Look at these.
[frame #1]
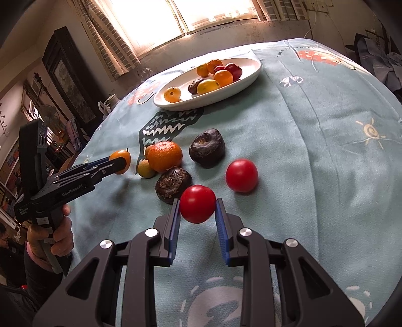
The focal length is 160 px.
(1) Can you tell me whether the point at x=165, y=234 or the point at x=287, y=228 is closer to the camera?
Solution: the point at x=165, y=234
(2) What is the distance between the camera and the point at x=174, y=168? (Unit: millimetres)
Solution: 174 mm
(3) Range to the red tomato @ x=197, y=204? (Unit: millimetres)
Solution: 108 mm
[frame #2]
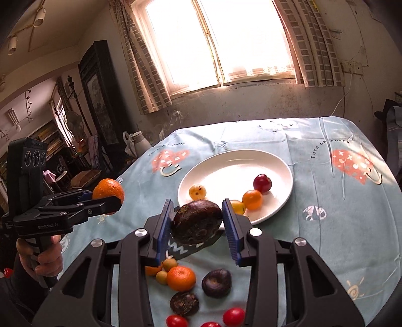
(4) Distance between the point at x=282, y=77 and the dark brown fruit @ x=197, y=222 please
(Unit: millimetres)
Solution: 1081 mm
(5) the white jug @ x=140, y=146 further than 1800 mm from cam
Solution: no
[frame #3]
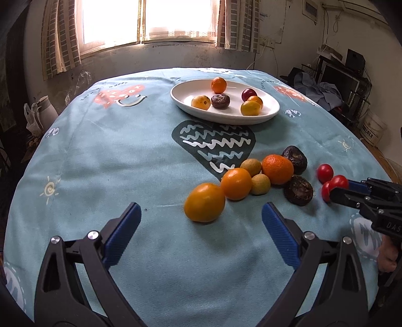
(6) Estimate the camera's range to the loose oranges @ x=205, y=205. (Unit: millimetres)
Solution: 135 mm
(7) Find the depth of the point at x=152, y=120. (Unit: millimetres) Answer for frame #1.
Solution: 331 mm
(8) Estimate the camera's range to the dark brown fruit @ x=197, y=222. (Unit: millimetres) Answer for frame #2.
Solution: 105 mm
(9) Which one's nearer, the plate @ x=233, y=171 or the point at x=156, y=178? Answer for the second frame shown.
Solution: the plate @ x=233, y=171
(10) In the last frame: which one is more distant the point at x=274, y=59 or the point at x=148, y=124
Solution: the point at x=274, y=59
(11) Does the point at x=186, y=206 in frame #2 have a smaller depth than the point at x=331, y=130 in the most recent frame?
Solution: yes
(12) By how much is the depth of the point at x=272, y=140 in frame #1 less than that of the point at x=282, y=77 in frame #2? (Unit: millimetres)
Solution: 647 mm
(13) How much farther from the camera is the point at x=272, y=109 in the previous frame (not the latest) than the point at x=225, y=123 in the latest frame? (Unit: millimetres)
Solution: 709 mm
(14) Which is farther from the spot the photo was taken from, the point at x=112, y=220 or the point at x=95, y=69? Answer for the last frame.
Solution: the point at x=95, y=69
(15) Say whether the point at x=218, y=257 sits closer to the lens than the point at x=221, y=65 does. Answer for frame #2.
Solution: yes
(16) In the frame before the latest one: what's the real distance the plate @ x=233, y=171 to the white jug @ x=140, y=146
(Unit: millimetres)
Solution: 894 mm
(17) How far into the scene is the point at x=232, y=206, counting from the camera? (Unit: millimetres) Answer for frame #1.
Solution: 136 mm
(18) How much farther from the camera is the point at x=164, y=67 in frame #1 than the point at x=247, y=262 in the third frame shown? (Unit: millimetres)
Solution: 977 mm
